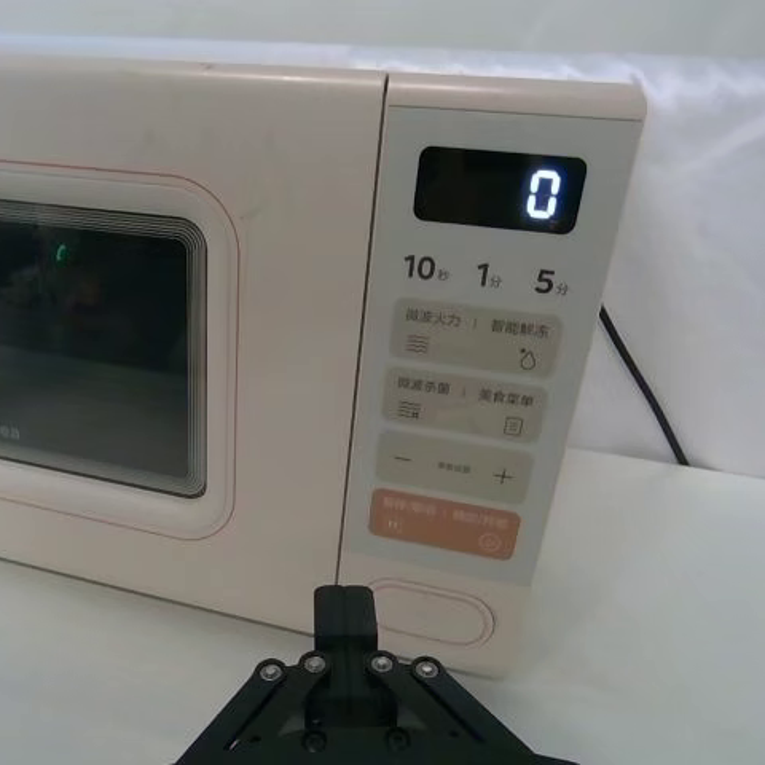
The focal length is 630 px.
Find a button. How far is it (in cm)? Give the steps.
Position in the image: (477, 470)
Edge pixels: (379, 455), (528, 479)
Span in pixels = √((528 − 379)² + (479 − 455)²) = 151 px
Actual span ≈ 5.8 cm
Depth = focal length × actual span ÷ span in pixels = 630 × 5.8 ÷ 151 = 24.2 cm
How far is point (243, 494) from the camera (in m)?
0.27
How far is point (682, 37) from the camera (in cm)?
42.6
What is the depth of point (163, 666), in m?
0.29
